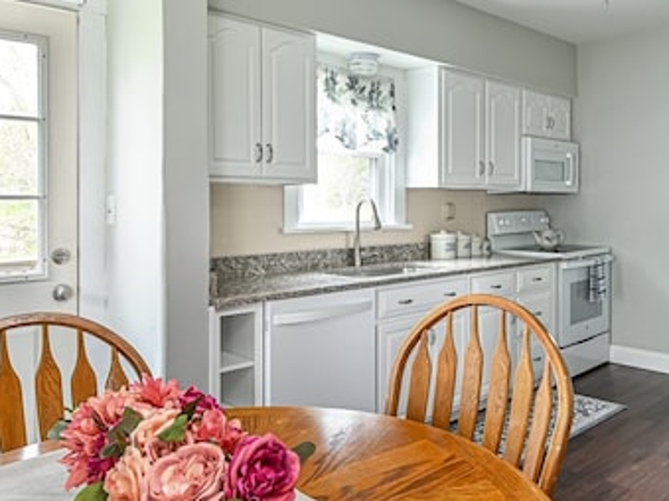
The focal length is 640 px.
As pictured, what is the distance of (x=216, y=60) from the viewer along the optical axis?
277 cm

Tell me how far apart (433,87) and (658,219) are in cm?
201

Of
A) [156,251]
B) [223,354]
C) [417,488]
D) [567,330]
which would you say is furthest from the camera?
[567,330]

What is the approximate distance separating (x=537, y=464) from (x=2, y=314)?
6.74ft

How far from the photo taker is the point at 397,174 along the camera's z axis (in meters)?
4.07

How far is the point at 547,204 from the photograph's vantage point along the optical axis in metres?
5.13

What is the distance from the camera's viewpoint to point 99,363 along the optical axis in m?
2.74

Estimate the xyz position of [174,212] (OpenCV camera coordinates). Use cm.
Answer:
(-58, -14, 244)

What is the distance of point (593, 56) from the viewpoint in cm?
477

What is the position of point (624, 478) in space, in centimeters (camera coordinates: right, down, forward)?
(132, 104, 278)

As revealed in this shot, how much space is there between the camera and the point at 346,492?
115 centimetres

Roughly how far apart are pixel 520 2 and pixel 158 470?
12.5 feet

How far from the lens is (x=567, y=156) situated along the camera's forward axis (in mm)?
4726

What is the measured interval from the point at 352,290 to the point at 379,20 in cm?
151

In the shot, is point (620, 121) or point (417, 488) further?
point (620, 121)

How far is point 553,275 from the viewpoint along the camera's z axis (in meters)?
4.18

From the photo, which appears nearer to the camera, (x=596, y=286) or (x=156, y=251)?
(x=156, y=251)

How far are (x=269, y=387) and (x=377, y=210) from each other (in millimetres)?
1643

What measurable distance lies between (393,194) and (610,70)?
210 centimetres

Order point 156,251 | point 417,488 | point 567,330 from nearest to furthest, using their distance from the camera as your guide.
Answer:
1. point 417,488
2. point 156,251
3. point 567,330

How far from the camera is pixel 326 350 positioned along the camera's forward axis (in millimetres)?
2947

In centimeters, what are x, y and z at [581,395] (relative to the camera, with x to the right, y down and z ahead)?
(161, 95, 401)

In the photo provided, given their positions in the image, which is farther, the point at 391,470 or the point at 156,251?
the point at 156,251
